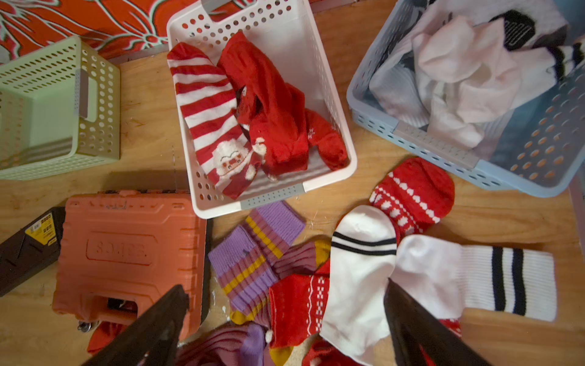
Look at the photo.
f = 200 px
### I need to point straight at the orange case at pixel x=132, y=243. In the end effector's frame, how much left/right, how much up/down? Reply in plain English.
To center the orange case at pixel x=132, y=243 on the tool axis, the gripper moves 239 millimeters to the left and 138 millimeters down.

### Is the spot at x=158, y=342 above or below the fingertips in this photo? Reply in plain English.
In the photo, the spot at x=158, y=342 is below the fingertips.

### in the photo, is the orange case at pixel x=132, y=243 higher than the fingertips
Yes.

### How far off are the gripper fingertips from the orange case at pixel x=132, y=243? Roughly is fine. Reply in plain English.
roughly 328 millimeters

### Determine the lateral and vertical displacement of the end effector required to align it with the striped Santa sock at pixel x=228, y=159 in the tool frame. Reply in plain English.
Go 87 millimeters to the left and 24 millimeters down.

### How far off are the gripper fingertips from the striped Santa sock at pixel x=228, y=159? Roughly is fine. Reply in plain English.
roughly 237 millimeters

